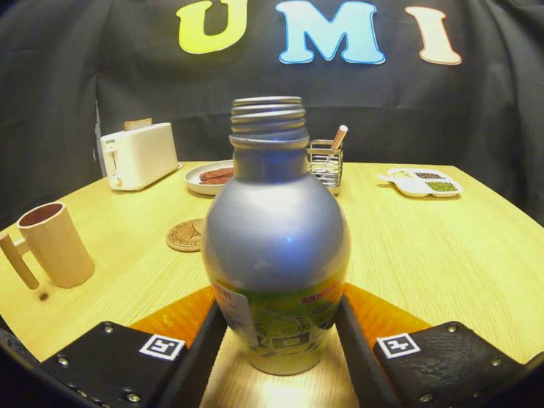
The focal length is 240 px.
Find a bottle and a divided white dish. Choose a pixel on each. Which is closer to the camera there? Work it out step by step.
Bottle: at (276, 247), depth ≈ 7.7 cm
Divided white dish: at (421, 182), depth ≈ 44.3 cm
Compare the depths: 7.7 < 44.3
Closer: bottle
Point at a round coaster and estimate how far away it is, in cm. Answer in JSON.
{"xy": [185, 236], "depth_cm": 31.8}
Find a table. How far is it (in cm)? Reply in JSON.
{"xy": [465, 254], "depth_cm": 23.1}
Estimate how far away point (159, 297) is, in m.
0.197
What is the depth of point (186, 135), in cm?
84.3
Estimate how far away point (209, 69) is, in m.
0.717
